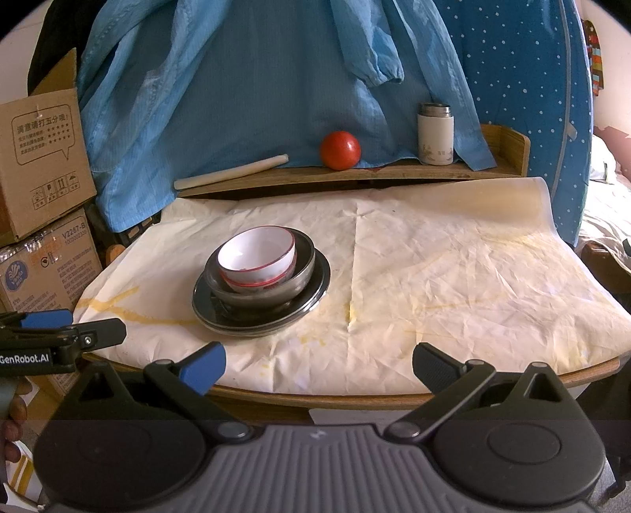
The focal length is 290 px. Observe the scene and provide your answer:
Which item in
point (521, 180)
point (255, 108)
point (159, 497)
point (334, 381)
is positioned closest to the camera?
point (159, 497)

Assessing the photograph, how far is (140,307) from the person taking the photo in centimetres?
35.3

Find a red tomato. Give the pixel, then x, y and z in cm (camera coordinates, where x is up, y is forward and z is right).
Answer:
(340, 151), at (20.6, 46.0, 3.5)

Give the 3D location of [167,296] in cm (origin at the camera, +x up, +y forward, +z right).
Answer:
(-3.1, 36.6, -21.1)

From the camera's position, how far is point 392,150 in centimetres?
50.9

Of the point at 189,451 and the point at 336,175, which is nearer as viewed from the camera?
the point at 189,451

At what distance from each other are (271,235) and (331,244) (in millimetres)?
119

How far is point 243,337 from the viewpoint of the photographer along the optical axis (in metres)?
0.294

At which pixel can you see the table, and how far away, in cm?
[473, 276], 32.8 cm

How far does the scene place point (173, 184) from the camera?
1.737 ft

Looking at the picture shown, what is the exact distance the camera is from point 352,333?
284mm

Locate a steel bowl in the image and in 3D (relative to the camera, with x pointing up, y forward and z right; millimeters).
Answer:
[299, 272], at (2, 307, -21)

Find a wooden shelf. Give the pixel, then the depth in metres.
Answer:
[394,173], 0.467 metres

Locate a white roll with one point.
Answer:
(231, 171)

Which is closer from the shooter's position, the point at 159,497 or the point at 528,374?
the point at 159,497

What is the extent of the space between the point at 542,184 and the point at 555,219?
0.210 m

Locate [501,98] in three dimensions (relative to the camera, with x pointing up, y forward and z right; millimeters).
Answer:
(350, 420, 364)

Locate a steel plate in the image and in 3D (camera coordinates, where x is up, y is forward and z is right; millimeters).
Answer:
(315,299), at (-26, 301, -4)

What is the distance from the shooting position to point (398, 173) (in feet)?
1.527

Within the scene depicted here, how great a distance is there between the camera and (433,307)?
30.3cm

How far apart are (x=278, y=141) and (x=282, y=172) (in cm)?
7.3

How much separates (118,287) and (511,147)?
727 millimetres

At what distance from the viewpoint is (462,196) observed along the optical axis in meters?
0.448
